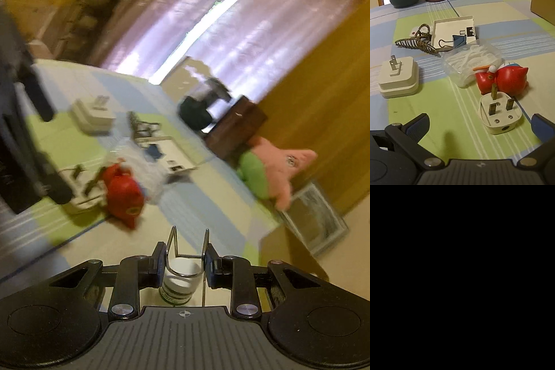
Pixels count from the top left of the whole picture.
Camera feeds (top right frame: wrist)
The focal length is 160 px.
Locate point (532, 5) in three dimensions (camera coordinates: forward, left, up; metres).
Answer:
(0.384, -0.193, 0.244)

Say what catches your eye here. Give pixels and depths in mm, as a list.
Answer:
- worktop (546,59): 262 mm
- white three-pin plug (499,113): 181 mm

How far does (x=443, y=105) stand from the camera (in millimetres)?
218

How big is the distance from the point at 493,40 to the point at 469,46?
0.244 ft

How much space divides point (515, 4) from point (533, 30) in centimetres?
18.1

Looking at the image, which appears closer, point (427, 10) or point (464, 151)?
point (464, 151)

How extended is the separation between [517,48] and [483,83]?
0.13 meters

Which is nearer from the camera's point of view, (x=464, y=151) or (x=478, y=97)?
(x=464, y=151)

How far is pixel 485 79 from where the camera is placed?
205mm

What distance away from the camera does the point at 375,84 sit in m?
0.25

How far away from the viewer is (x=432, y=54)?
0.29m

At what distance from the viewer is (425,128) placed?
13.4 centimetres

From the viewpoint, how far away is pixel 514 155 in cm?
16.4

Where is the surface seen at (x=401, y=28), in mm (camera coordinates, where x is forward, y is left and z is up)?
(377, 162, 158)

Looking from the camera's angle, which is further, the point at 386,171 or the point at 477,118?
the point at 477,118

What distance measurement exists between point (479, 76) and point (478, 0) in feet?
1.25

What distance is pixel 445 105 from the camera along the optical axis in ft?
0.71

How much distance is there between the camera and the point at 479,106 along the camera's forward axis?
19.5 cm
